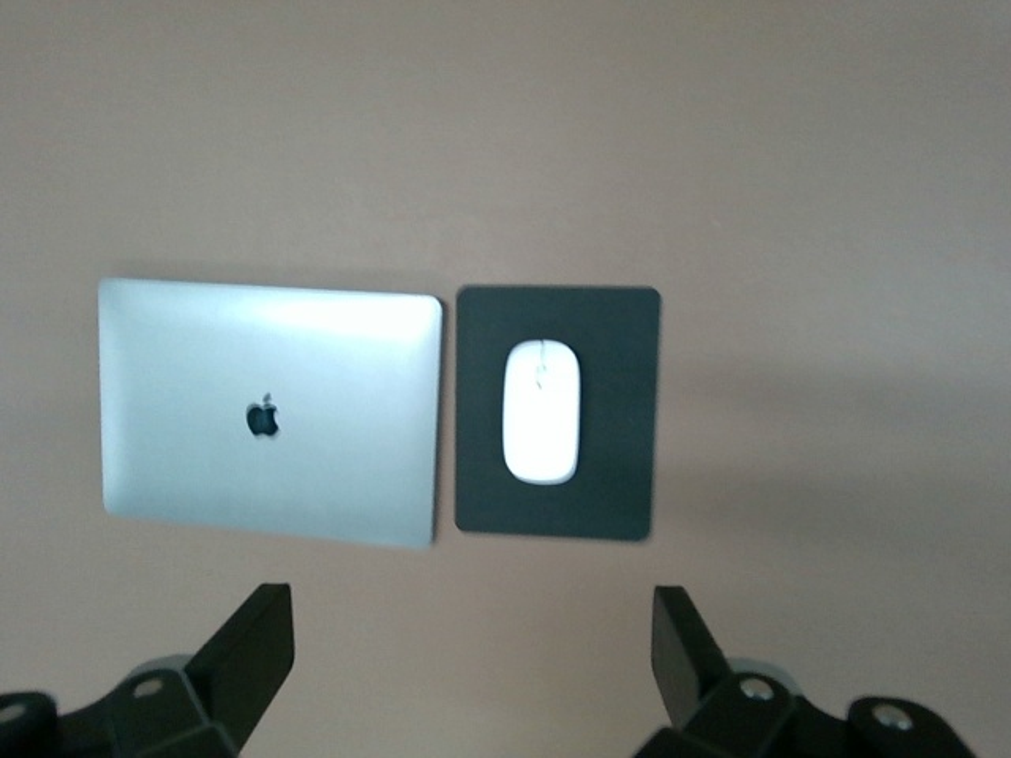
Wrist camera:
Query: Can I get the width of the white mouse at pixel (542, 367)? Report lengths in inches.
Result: About 2.4 in, judging by the image.
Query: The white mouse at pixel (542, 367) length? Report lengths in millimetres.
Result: Roughly 117 mm at its longest.
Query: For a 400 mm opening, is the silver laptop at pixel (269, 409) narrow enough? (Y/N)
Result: Y
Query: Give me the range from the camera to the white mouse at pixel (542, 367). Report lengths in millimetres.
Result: The camera is 488 mm from the white mouse at pixel (542, 367).
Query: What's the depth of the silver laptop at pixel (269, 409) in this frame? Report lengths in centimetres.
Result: The silver laptop at pixel (269, 409) sits about 52.0 cm away.
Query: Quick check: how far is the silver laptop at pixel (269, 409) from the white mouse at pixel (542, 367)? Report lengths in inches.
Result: About 9.3 in, straight-line.
